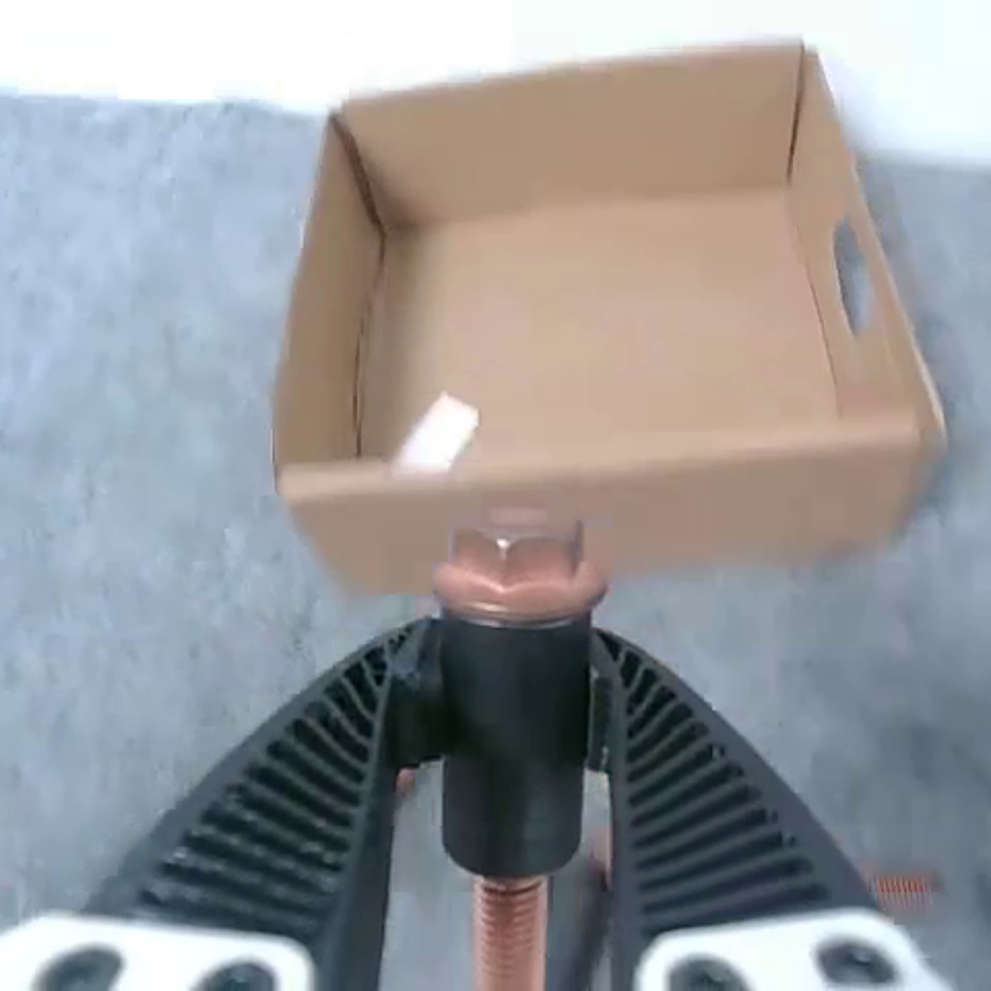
How much is the width of the cardboard box? Answer: Around 199mm, I'd say.
Give the 3D distance separating the cardboard box at (589, 496) and the copper bolt at (513, 574). Answer: Around 151mm.
distance from camera to the cardboard box? Answer: Maybe 265mm.
